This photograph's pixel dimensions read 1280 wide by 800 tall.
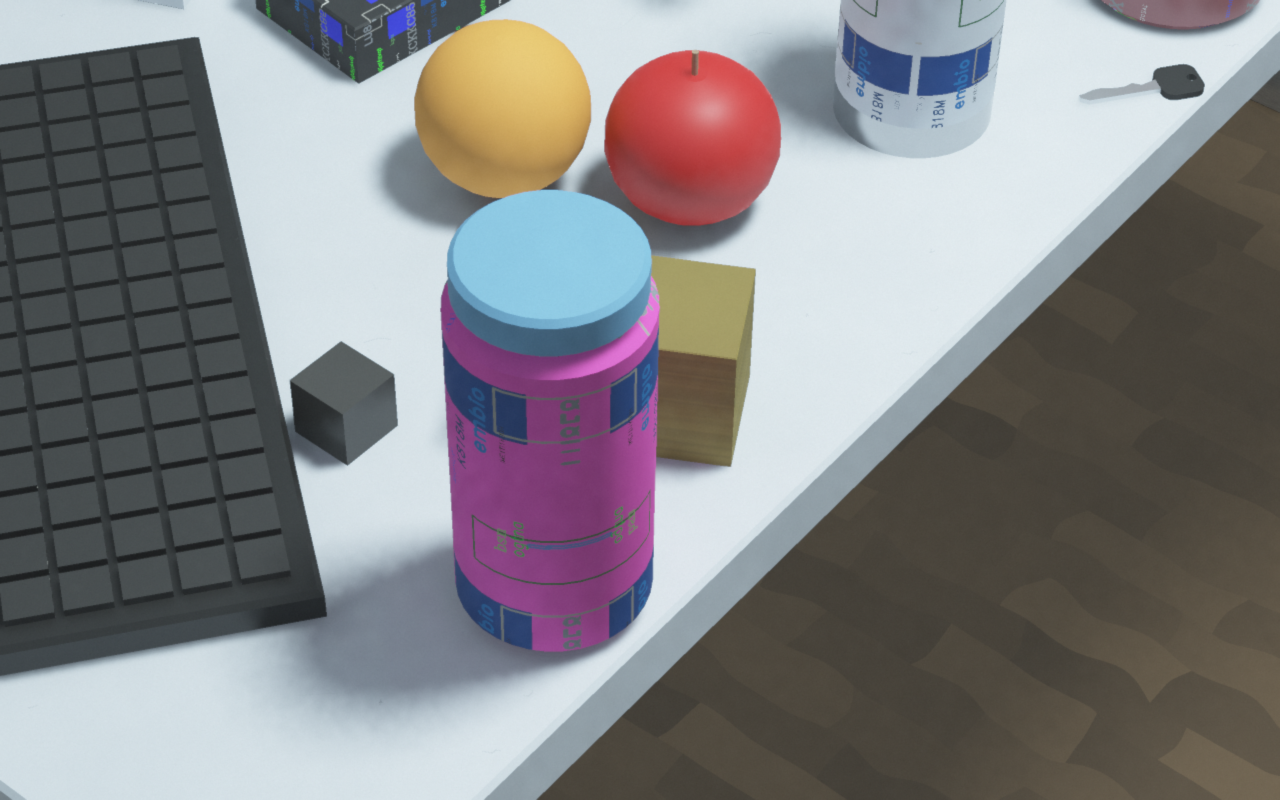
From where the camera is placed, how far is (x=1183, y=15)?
111.8cm

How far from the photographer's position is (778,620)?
6.485ft

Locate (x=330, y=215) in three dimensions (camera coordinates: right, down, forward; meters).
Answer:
(-0.117, -0.070, 1.044)

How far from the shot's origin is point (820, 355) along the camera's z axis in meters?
0.994

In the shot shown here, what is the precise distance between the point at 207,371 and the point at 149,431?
0.032 metres

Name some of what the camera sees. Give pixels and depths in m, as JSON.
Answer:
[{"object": "keyboard", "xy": [134, 372], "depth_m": 0.960}, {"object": "jar", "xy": [551, 418], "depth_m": 0.812}]

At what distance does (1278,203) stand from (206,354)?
1506mm

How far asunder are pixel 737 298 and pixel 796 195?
5.05 inches

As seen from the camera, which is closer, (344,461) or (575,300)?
(575,300)

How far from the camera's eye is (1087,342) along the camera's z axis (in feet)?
7.157

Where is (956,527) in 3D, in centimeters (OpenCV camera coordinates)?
(23.4, 9.4, 204.2)

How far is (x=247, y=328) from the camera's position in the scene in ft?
3.216

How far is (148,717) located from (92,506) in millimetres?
81

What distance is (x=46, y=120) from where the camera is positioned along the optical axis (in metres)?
1.060

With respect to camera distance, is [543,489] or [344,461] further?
[344,461]

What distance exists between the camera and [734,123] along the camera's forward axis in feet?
3.288

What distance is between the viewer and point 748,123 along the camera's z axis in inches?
39.57

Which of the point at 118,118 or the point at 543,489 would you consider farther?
the point at 118,118
